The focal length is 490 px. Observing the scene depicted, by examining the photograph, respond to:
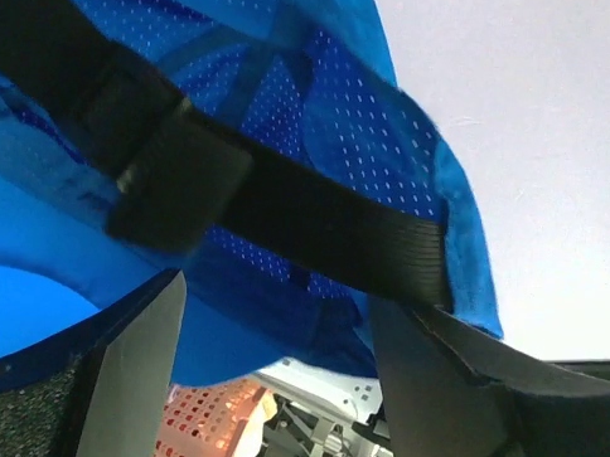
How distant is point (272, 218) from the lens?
11.5cm

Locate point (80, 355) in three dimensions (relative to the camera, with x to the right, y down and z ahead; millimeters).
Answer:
(-37, 21, 79)

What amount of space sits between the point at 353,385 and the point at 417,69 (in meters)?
0.419

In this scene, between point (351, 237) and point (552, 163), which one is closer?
point (351, 237)

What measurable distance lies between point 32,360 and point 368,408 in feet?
1.641

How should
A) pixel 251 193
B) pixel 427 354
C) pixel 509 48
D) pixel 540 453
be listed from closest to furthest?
pixel 540 453 → pixel 427 354 → pixel 251 193 → pixel 509 48

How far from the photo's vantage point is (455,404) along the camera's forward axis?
75 millimetres

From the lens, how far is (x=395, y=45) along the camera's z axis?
2.165 ft

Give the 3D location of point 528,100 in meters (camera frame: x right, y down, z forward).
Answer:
(0.288, -0.166, 0.633)

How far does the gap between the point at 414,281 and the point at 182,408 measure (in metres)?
0.799

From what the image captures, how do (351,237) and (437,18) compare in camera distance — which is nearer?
(351,237)

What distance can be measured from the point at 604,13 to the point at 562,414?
0.694 meters

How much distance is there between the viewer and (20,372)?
2.77 inches

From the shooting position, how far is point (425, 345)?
92 mm

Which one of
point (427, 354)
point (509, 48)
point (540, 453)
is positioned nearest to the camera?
point (540, 453)

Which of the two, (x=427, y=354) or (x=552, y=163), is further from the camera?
(x=552, y=163)

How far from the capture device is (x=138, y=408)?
102mm

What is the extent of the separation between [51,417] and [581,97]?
695mm

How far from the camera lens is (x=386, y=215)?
0.115 meters

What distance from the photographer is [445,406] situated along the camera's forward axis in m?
0.080

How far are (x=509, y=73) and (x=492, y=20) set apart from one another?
7.1cm

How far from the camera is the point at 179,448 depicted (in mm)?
765

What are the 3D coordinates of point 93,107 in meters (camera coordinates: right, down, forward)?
(-0.046, -0.026, 0.103)
